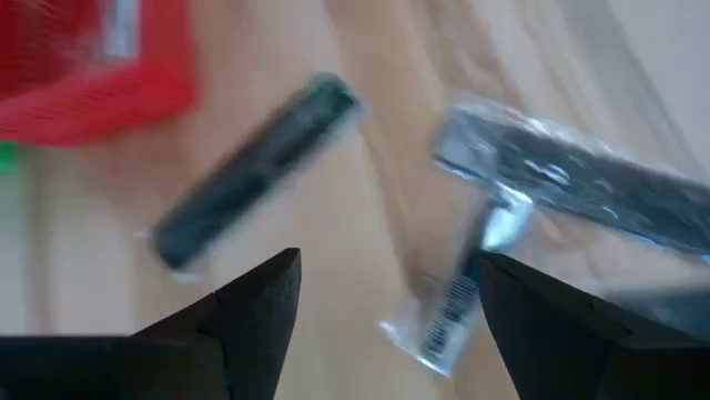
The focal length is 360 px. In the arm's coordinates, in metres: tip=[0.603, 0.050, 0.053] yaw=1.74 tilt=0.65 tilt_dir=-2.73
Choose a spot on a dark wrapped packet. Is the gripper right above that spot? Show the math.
Dark wrapped packet: at (255, 165)
Where the gripper would land: (401, 275)
Error right in the image ≈ -0.073 m
Error up in the image ≈ 0.057 m
Image right, in the arm's axes = (cos(yaw), sin(yaw)) = (cos(1.74), sin(1.74)) = (-0.168, 0.986)
Image up, in the arm's axes = (-sin(yaw), cos(yaw)) = (-0.986, -0.168)
Move = error right × image right + error up × image up = -0.073 × (-0.168, 0.986) + 0.057 × (-0.986, -0.168) = (-0.044, -0.082) m
New position = tip + move = (0.603, 0.050) + (-0.044, -0.082) = (0.559, -0.032) m
Length of the move = √((-0.044)² + (-0.082)²) = 0.093 m
Lined up (within 0.02 m)? 0.093 ≥ 0.02, so no
